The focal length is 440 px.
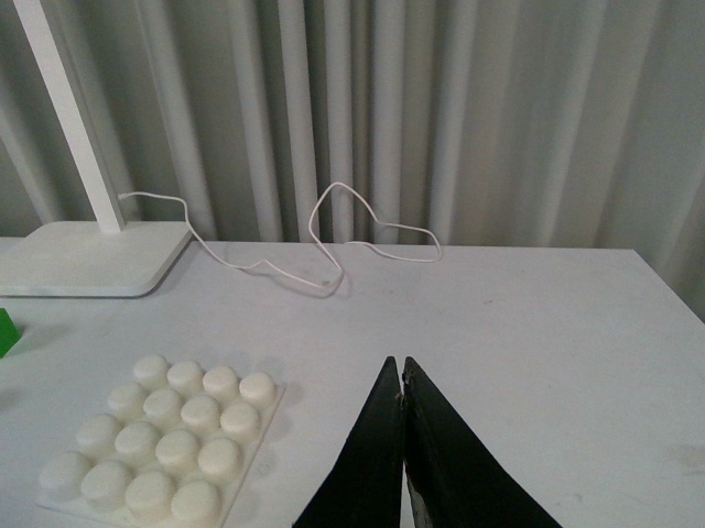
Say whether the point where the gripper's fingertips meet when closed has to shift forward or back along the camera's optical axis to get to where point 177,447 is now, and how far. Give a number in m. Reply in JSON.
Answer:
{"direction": "forward", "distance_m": 0.187}

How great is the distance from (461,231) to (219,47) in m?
0.38

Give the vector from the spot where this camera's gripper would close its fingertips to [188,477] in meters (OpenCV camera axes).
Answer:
(-0.114, 0.112, 0.181)

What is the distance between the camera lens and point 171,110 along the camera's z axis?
1.721 ft

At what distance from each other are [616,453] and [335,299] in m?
0.28

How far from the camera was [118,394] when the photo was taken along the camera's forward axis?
0.33 metres

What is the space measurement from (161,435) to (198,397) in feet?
0.11

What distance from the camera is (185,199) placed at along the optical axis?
0.59 m

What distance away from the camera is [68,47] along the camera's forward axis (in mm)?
478

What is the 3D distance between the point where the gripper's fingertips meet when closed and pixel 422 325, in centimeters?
33.8

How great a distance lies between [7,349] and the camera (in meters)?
0.41

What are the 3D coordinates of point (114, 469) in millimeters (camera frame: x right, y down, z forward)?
(-151, 127, 275)

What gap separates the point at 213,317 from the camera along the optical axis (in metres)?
0.45

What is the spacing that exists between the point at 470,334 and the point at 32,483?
1.184 ft

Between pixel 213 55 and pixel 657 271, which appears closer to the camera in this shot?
pixel 213 55

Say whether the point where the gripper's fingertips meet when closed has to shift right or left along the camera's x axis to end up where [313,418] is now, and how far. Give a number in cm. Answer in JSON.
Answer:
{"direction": "left", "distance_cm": 3.8}

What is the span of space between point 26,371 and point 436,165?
47.8 centimetres

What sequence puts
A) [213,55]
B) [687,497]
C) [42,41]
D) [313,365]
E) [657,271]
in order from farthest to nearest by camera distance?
[657,271], [213,55], [42,41], [313,365], [687,497]

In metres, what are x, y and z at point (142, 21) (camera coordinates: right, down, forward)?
(-0.234, -0.277, 0.484)

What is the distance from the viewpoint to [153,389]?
13.56 inches

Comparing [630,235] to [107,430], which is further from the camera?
[630,235]

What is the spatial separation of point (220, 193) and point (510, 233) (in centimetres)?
40.6

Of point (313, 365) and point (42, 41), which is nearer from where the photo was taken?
point (313, 365)

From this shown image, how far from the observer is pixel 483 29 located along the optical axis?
471mm

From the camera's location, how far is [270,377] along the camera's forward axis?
13.62 inches

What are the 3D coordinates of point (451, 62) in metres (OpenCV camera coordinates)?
(0.108, -0.228, 0.478)

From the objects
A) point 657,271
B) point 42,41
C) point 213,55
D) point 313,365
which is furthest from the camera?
point 657,271
